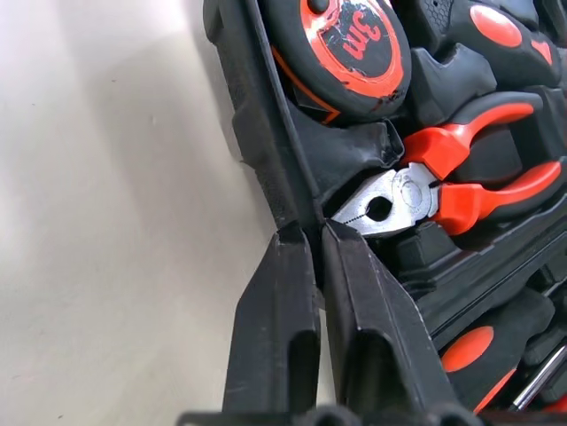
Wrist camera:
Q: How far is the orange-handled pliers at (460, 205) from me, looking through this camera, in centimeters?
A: Roughly 11.8 centimeters
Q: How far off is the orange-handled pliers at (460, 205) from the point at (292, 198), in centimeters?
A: Roughly 6.1 centimeters
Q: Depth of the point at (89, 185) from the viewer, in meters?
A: Roughly 0.104 meters
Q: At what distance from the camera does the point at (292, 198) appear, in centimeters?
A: Roughly 9.6 centimeters
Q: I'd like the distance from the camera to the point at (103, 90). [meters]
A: Roughly 0.112 meters
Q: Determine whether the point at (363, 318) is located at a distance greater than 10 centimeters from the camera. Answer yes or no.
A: No
